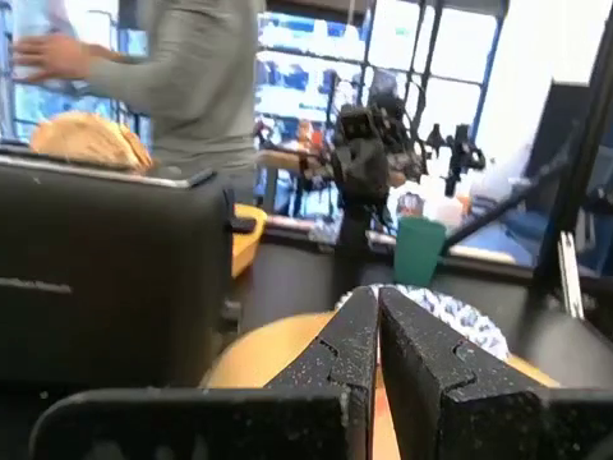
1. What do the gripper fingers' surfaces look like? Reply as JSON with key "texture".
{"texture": "black with light speckles"}
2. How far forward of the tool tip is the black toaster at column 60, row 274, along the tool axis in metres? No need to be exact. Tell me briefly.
Roughly 0.17 meters ahead of the tips.
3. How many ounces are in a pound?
There are 16 ounces in a pound.
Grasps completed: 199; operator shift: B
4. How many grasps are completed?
199 grasps
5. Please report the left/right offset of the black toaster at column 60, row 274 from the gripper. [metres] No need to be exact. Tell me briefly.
0.21 meters to the left to line up with the black toaster at column 60, row 274.
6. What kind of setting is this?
Indoors, by large windows
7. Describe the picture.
A black gripper points toward a round tan surface with a blue-and-white patterned item, with a black toaster topped with bread on the left and a person in a grey top behind it.
